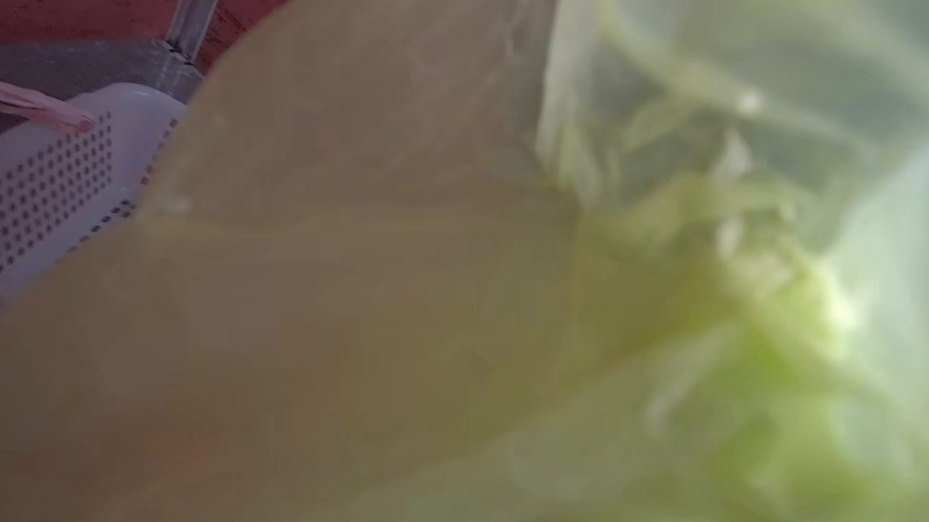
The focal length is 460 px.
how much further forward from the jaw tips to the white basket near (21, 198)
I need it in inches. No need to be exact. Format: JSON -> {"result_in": 10}
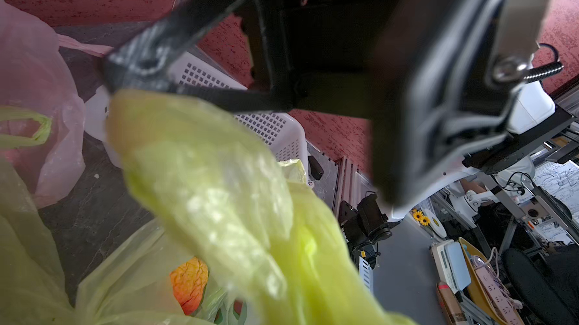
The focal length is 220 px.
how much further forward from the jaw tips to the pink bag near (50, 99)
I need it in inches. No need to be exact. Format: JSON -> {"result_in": 7}
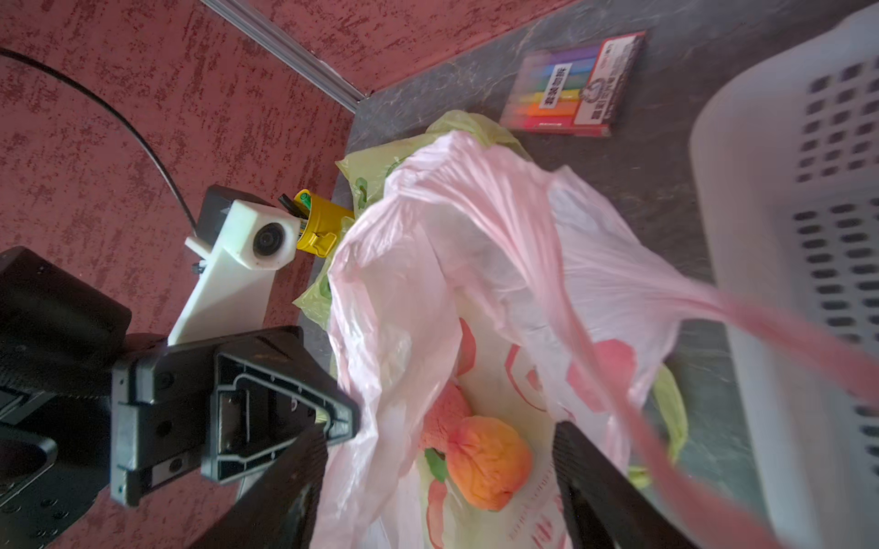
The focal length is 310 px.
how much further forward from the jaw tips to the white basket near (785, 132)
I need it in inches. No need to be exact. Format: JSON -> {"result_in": 4}
